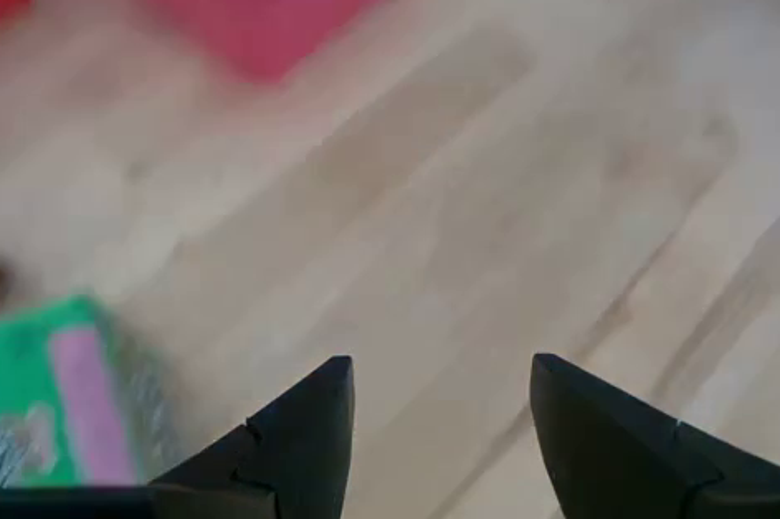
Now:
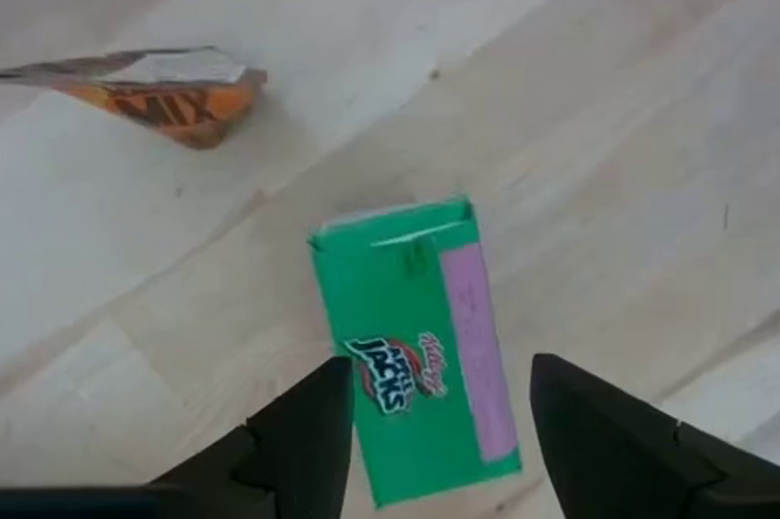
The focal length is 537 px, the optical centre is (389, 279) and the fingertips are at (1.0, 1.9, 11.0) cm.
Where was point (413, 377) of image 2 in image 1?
[20, 453]
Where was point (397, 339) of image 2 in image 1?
[9, 417]
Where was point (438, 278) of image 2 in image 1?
[45, 356]
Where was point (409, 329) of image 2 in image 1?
[16, 407]
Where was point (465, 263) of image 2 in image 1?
[74, 340]
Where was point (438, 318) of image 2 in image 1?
[46, 391]
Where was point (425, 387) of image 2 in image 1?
[32, 460]
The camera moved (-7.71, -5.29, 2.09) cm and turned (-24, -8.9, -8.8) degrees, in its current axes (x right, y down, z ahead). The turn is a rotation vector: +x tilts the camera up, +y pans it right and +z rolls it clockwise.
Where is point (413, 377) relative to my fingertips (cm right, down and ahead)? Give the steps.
Same point in image 1: (20, 453)
Lens distortion: small
Corrected for the turn = (20, 453) rotated by (24, 8.9, 8.8) degrees = (136, 172)
Disparity in x = 136 − 413 = -277 px
Pixels from centre = 136 − 389 = -253 px
Depth = (focal length × move right − pixels from centre × move ahead) / disparity = (537 × (-7.71) − (-253) × 2.09) / (-277) = (-4140.27 − (-528.77)) / (-277) = -3611.5 / (-277) = 13.0 cm
Right of the camera = (x − centre x) × depth / focal length = (413 − 389) × 13.0 / 537 = 0.6 cm
Down from the camera = (y − centre y) × depth / focal length = (377 − 279) × 13.0 / 537 = 2.4 cm
Offset = (right, down, depth) − fingertips = (0.6, 2.4, 13.0) − (1.0, 1.9, 11.0) = (-0.4, 0.5, 2.0) cm
Would the fingertips close on that exact spot? no
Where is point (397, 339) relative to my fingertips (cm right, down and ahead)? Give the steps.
Same point in image 1: (9, 417)
Lens distortion: small
Corrected for the turn = (9, 417) rotated by (24, 8.9, 8.8) degrees = (124, 138)
Disparity in x = 124 − 397 = -273 px
Pixels from centre = 124 − 389 = -265 px
Depth = (focal length × move right − pixels from centre × move ahead) / disparity = (537 × (-7.71) − (-265) × 2.09) / (-273) = (-4140.27 − (-553.85)) / (-273) = -3586.42 / (-273) = 13.1 cm
Right of the camera = (x − centre x) × depth / focal length = (397 − 389) × 13.1 / 537 = 0.2 cm
Down from the camera = (y − centre y) × depth / focal length = (339 − 279) × 13.1 / 537 = 1.5 cm
Offset = (right, down, depth) − fingertips = (0.2, 1.5, 13.1) − (1.0, 1.9, 11.0) = (-0.8, -0.4, 2.1) cm
Would the fingertips close on that exact spot? no
